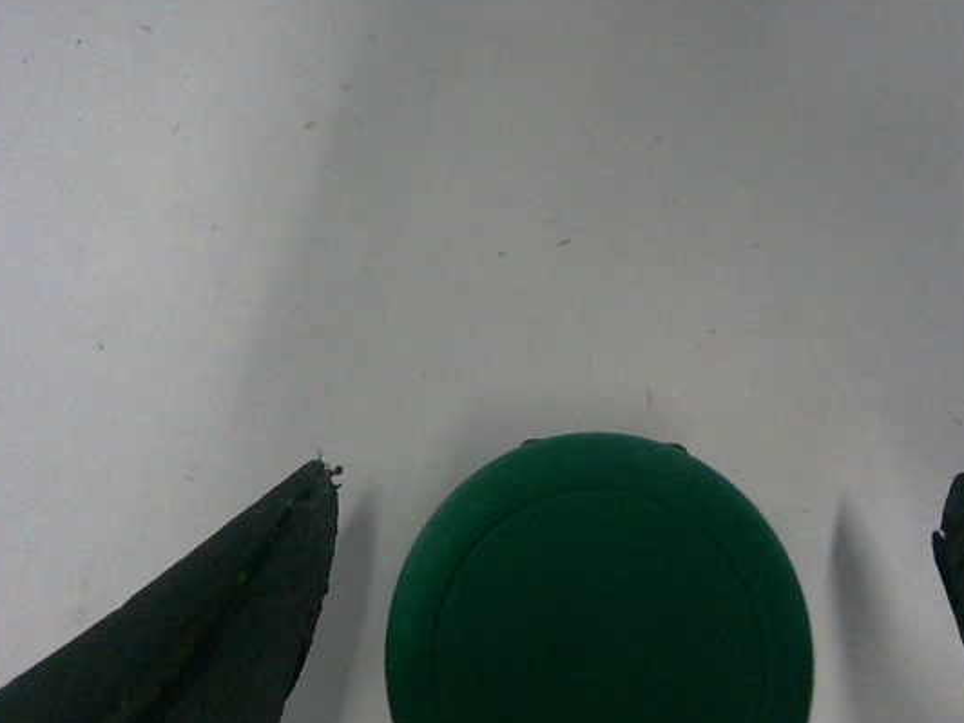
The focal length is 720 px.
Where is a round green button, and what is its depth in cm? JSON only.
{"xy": [598, 591], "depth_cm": 7.7}
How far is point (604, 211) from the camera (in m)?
0.15
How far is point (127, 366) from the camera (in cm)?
14.4
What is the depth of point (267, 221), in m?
0.15
